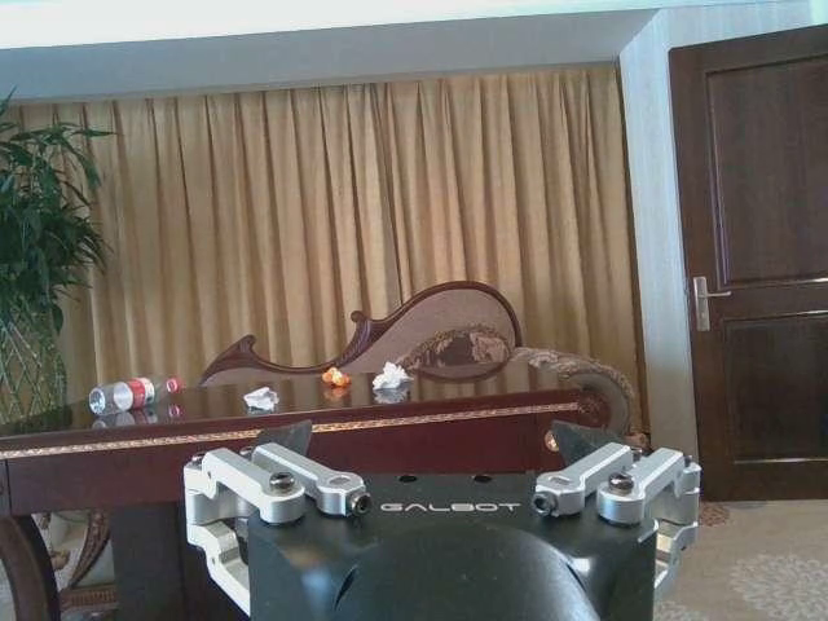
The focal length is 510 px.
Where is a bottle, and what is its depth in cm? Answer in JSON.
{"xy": [139, 391], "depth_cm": 111.9}
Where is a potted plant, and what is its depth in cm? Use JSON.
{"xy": [49, 239], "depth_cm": 235.1}
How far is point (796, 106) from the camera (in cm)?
215.5
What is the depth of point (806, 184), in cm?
214.9
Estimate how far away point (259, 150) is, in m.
3.08
